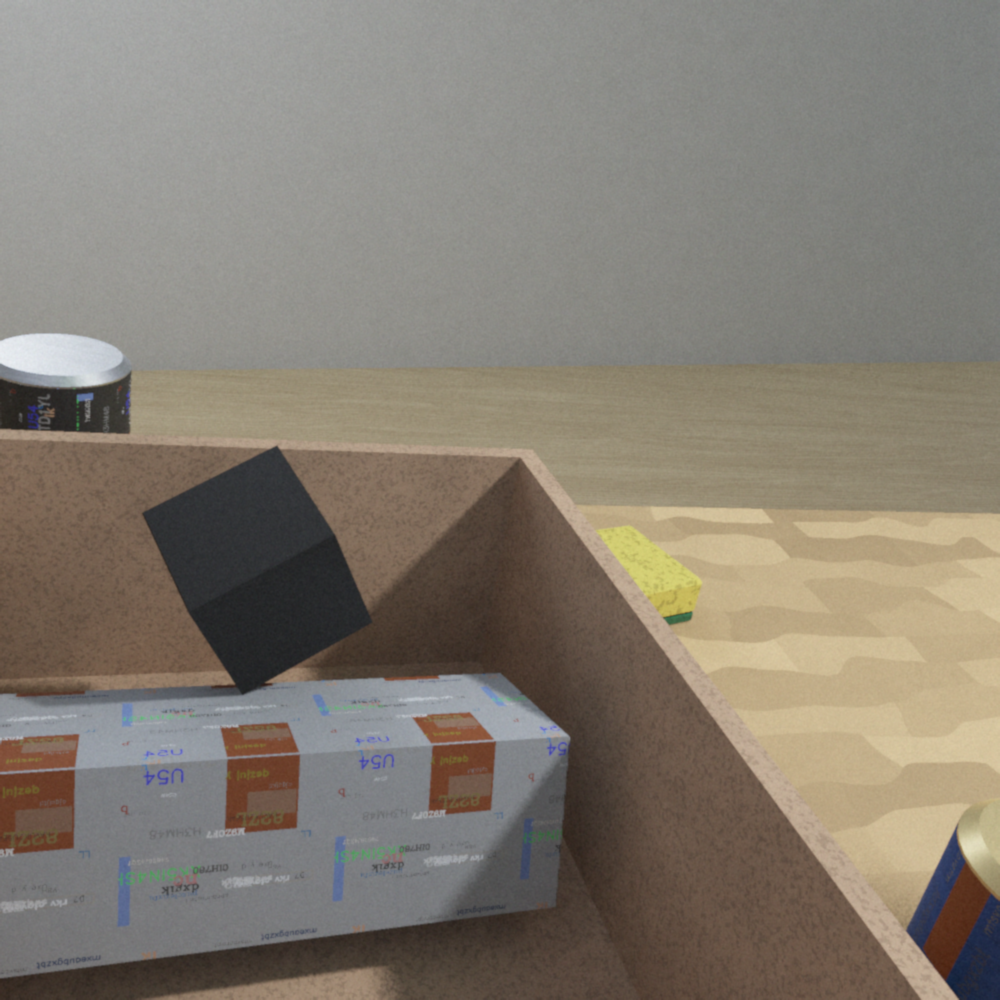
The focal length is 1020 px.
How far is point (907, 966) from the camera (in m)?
0.24
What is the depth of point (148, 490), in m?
0.43
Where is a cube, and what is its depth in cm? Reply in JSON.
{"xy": [258, 569], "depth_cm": 33.9}
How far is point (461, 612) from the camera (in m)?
0.51
